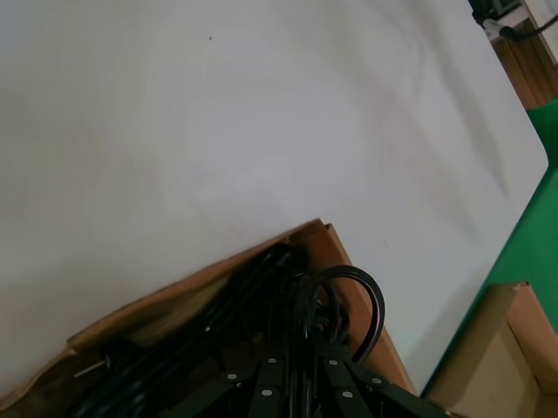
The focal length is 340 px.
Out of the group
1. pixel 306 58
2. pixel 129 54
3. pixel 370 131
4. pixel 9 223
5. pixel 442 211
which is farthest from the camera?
pixel 442 211

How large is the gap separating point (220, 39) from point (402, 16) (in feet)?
1.265

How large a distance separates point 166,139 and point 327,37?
273 mm

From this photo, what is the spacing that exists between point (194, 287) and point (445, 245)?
35.1 cm

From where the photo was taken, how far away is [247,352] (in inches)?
9.78

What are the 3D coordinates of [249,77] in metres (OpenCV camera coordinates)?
(-0.030, -0.131, 0.333)

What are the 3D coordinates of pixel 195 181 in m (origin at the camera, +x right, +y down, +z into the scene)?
(-0.067, -0.023, 0.269)

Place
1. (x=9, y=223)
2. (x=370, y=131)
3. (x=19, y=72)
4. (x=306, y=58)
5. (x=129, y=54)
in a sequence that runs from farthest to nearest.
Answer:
(x=370, y=131), (x=306, y=58), (x=129, y=54), (x=19, y=72), (x=9, y=223)

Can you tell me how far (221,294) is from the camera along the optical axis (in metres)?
0.245

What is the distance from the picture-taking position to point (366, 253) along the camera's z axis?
1.173 feet

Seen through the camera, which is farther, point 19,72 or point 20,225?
point 19,72

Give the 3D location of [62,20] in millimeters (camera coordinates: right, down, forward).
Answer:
(-156, -137, 242)

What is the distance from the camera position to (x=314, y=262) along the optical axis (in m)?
0.286

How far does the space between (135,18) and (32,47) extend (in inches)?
3.34

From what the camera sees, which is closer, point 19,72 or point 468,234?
point 19,72

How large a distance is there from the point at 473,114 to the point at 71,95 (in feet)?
2.084

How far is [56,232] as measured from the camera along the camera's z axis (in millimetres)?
206

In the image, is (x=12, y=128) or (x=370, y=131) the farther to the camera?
(x=370, y=131)

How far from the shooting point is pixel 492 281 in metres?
0.495

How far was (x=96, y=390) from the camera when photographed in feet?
0.586

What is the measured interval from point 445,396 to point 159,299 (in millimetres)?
295

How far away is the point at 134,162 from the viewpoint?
245 millimetres

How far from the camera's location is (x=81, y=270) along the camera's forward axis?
0.209 m
